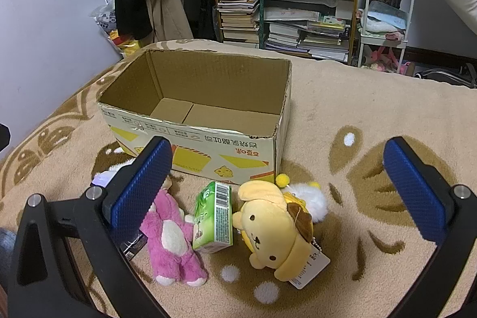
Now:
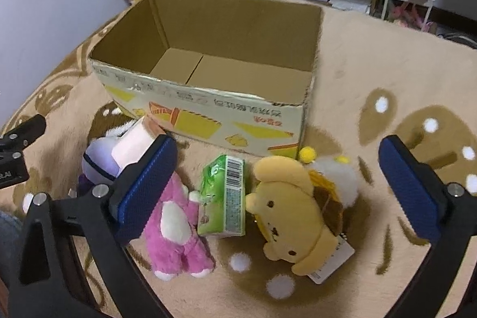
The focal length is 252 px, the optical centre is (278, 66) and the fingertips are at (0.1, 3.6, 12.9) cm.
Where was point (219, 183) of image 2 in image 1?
[209, 203]
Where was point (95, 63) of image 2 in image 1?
[104, 106]
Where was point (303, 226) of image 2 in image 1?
[280, 234]
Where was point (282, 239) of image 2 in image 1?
[263, 246]
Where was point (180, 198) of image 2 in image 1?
[177, 219]
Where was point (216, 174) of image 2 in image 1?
[208, 197]
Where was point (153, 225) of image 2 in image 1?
[155, 238]
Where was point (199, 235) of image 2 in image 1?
[194, 249]
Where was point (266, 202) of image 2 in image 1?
[249, 217]
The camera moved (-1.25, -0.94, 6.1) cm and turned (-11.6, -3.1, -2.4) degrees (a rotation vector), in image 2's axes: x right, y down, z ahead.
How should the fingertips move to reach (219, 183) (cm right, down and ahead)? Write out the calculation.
Same point in image 1: (209, 203)
Lens distortion: too large to triangulate
Depth by eye ≈ 20.1 cm
Right of the camera ≈ -5.2 cm
Down from the camera ≈ 10.3 cm
Offset = (right, down, depth) - fingertips = (-5.2, 10.3, 20.1) - (0.1, 3.6, 12.9) = (-5.3, 6.7, 7.2) cm
Would the fingertips close on that exact spot? no
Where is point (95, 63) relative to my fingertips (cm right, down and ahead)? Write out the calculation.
Same point in image 1: (104, 106)
Lens distortion: large, but it has little effect on this depth
Corrected for the turn = (104, 106) rotated by (11.6, 3.1, 2.4) degrees = (124, 47)
Parallax in x = 124 - 95 = 29 px
Pixels from centre = 124 - 278 = -154 px
Depth = (focal length * move right - pixels from centre * move ahead) / parallax = (252 * (-1.25) - (-154) * 6.1) / 29 = (-315 - (-939.4)) / 29 = 624.4 / 29 = 21.5 cm
Right of the camera ≈ -19.3 cm
Down from the camera ≈ -0.3 cm
Offset = (right, down, depth) - fingertips = (-19.3, -0.3, 21.5) - (0.1, 3.6, 12.9) = (-19.4, -3.9, 8.6) cm
Would the fingertips close on that exact spot? no
